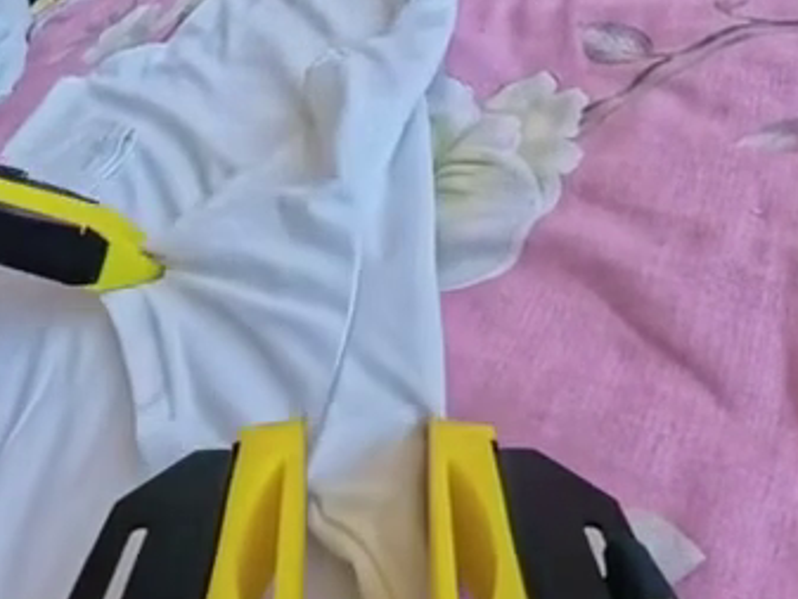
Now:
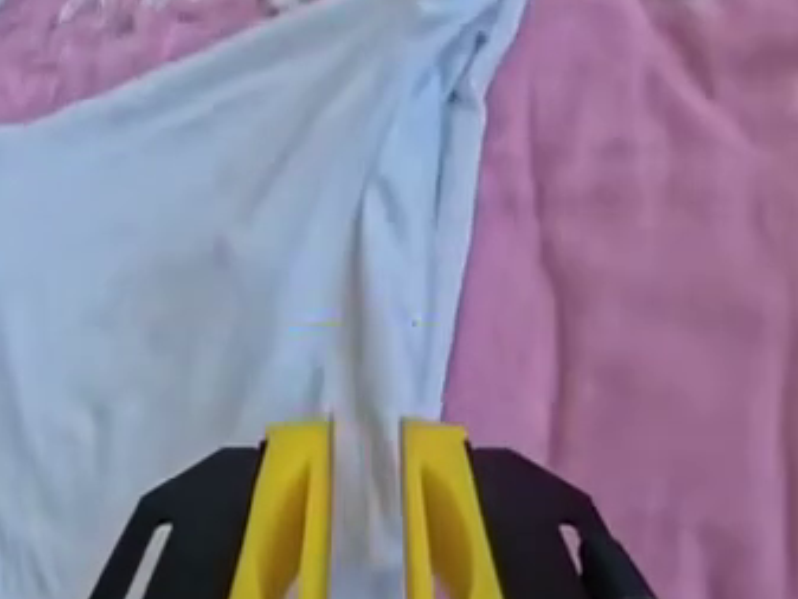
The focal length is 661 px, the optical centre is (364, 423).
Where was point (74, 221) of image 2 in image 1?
out of view
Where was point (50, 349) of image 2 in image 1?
out of view
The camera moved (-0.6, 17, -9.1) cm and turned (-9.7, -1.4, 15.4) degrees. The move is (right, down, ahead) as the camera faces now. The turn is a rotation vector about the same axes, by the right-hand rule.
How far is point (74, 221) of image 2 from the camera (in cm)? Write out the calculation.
Same point in image 1: out of view, so can't triangulate
Depth by eye ≈ 31.5 cm
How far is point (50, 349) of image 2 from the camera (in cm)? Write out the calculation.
Same point in image 1: out of view, so can't triangulate
Depth by eye ≈ 29.7 cm
